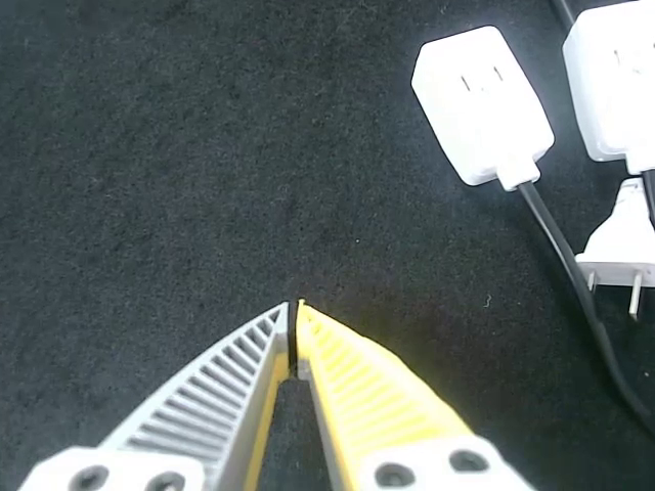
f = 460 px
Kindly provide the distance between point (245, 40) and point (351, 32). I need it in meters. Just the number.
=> 0.042
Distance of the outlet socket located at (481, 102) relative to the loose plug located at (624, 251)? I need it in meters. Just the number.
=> 0.064
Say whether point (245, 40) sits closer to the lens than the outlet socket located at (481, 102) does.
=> No.
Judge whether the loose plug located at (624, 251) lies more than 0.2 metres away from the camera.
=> No.
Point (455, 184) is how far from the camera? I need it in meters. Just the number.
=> 0.165
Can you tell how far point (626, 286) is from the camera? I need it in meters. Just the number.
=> 0.155
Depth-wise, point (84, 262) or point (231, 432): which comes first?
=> point (231, 432)
